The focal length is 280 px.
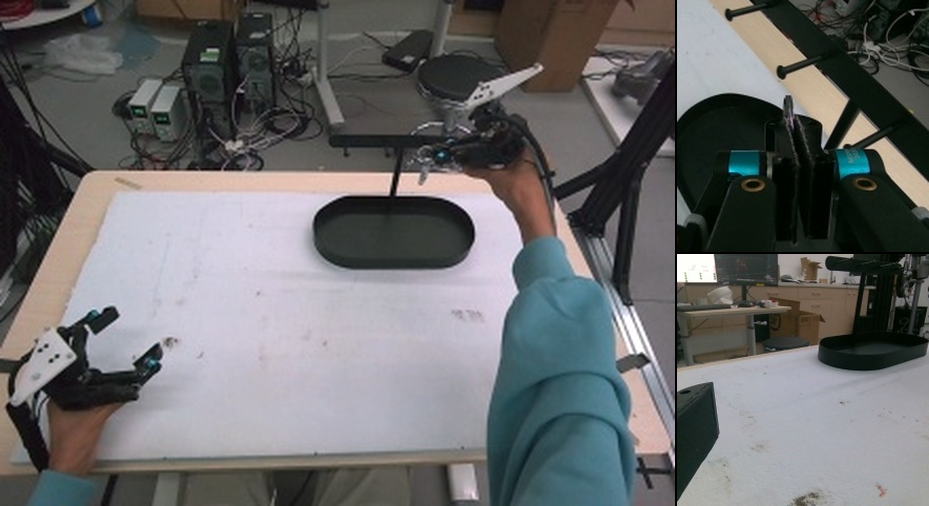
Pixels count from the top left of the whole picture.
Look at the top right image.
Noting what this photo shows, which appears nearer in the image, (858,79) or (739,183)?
(739,183)

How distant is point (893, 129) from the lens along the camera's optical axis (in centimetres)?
17.3

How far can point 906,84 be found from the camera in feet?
4.914

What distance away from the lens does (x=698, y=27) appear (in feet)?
1.468

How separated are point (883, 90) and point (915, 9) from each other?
1.476 m

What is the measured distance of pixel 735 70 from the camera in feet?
1.355

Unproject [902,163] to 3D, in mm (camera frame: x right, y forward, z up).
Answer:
(135, 410, -53)

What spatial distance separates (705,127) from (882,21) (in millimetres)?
1399

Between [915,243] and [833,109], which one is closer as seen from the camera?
[915,243]

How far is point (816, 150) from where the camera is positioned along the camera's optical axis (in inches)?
3.47

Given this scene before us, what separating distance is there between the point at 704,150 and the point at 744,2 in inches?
13.58

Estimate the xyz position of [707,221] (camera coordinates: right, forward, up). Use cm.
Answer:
(-2.4, 6.8, -2.4)

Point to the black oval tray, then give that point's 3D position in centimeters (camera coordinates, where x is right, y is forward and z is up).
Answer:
(702, 143), at (-12.6, 33.4, -2.2)

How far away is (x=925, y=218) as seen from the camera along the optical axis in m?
0.071

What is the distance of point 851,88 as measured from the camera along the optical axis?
194 mm

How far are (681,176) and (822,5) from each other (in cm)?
158.2

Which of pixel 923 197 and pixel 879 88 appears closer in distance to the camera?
pixel 879 88

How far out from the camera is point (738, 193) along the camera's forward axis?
6.6 cm
